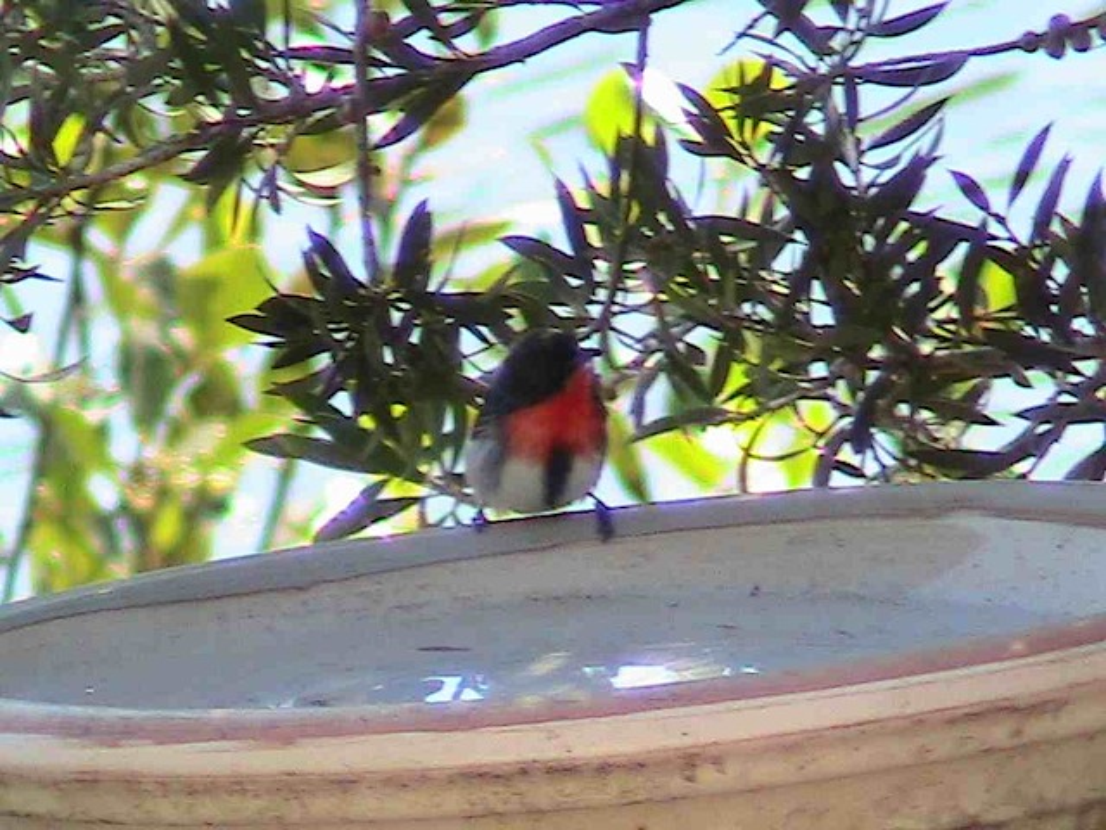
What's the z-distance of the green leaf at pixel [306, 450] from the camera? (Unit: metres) 0.967 metres
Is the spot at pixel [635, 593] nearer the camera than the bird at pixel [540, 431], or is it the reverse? The spot at pixel [635, 593]
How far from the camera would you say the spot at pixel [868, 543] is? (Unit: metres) 0.796 metres
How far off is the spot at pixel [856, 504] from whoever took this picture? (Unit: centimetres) 80.1 centimetres
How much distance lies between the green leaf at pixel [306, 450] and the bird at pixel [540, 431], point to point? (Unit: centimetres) 11.6 centimetres
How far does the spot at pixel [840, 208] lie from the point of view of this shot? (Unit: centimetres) 92.3 centimetres
